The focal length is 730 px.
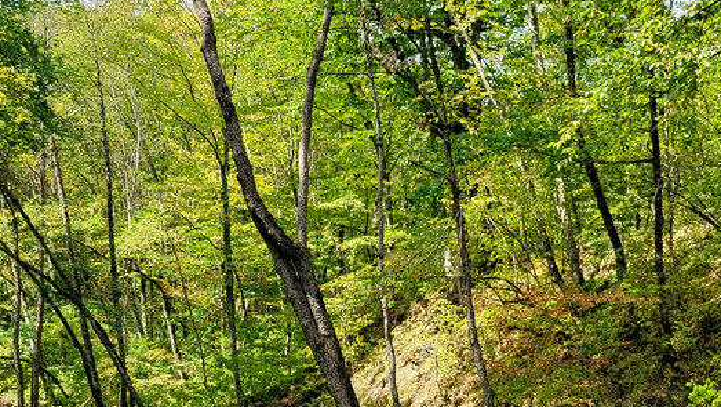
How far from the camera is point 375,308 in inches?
742

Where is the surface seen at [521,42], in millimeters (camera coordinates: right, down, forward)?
(3098, -3011, 14196)

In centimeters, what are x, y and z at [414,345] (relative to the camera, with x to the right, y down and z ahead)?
(125, 329, 1636)

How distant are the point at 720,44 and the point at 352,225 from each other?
14.5m

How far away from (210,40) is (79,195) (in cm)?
2353

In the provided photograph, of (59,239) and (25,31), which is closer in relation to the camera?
(25,31)

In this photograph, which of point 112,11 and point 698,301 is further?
point 112,11

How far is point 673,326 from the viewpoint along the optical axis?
410 inches

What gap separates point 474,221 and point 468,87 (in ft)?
7.91

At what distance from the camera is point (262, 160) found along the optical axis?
69.3ft

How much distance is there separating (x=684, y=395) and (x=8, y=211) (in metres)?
21.2

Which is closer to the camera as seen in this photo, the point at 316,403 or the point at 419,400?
the point at 419,400

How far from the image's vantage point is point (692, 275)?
1061 cm

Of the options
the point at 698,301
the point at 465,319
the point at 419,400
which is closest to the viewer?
the point at 698,301

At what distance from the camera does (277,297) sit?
24571 mm

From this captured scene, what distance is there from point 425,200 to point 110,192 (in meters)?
12.4

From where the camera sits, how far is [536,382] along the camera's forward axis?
35.0 ft

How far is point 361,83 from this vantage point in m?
14.3

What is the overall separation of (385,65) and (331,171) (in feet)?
22.1

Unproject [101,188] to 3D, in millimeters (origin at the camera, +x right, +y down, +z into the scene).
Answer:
(-10990, -506, 31619)

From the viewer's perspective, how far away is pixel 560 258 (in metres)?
14.6

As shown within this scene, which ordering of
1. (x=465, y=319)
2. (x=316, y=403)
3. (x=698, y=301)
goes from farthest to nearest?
(x=316, y=403)
(x=465, y=319)
(x=698, y=301)

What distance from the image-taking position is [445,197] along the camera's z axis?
43.1 feet
